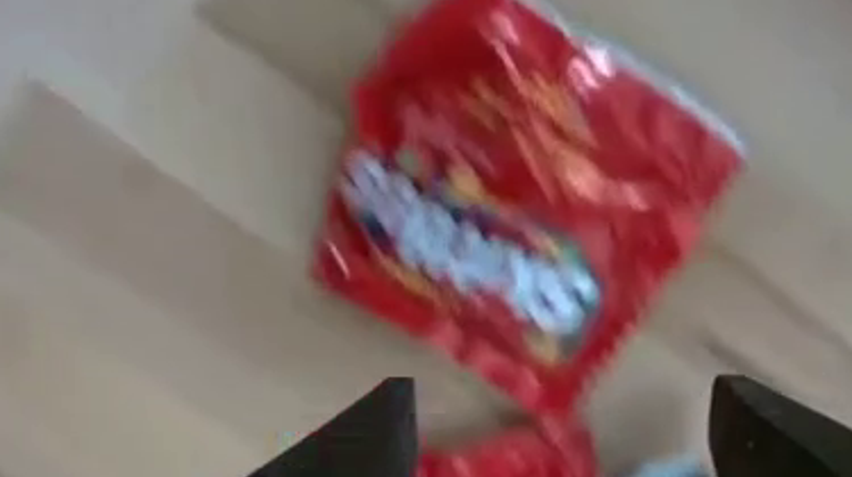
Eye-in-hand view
Straight-line range from the fingertips to the red pack at (x=541, y=166): 56 mm.
